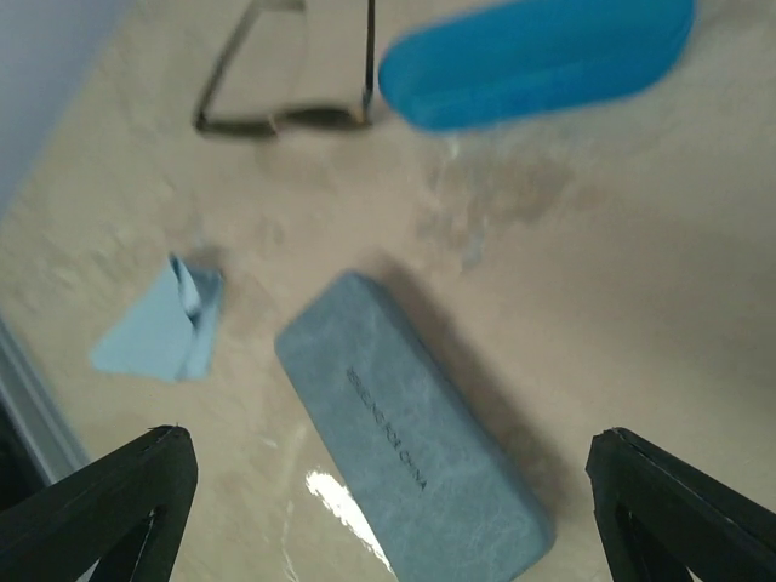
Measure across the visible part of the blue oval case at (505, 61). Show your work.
Physical size ≈ 15.4 cm
Opposite edges: (380, 89), (691, 22)
Size in the image = √((691 - 380)² + (89 - 22)²) = 318 px
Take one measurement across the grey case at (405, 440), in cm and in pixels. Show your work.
Physical size ≈ 6.6 cm
Opposite edges: (346, 480), (462, 404)
Size in the image = √((462 - 346)² + (480 - 404)²) = 139 px
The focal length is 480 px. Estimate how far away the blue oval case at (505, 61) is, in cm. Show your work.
Distance from the camera = focal length · physical size / size in the image = 480 · 15.4 / 318 = 23.2 cm
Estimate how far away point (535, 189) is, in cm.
25.3
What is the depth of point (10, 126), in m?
0.542
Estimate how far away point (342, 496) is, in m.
0.258
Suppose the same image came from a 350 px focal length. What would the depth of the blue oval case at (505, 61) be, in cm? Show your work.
Distance from the camera = focal length · physical size / size in the image = 350 · 15.4 / 318 = 16.9 cm
